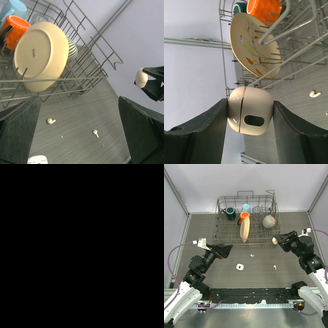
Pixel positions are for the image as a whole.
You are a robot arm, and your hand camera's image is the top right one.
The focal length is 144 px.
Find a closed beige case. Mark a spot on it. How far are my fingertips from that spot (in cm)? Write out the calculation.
Where the fingertips would meet: at (250, 104), depth ≈ 14.9 cm
Closed beige case: at (248, 120), depth ≈ 13.3 cm
Forward = object depth − fingertip depth = 13.3 − 14.9 = -1.6 cm
Right of the fingertips ≈ -0.1 cm
Down from the fingertips ≈ 1.3 cm
Total distance = √(forward² + right² + down²) = √((-1.6)² + (-0.1)² + 1.3²) = 2.1 cm
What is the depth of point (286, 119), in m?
0.092
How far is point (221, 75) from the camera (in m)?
0.951
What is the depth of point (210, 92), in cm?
89.2
